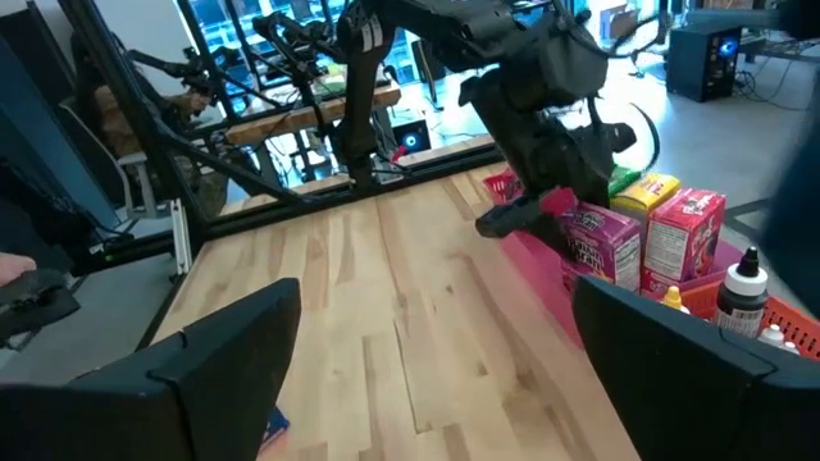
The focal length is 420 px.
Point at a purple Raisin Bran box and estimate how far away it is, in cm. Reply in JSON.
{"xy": [602, 232], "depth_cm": 40.8}
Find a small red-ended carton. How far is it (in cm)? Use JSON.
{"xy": [687, 219], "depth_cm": 39.0}
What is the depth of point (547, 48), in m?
0.33
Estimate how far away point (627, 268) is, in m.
0.42
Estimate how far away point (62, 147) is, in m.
3.06
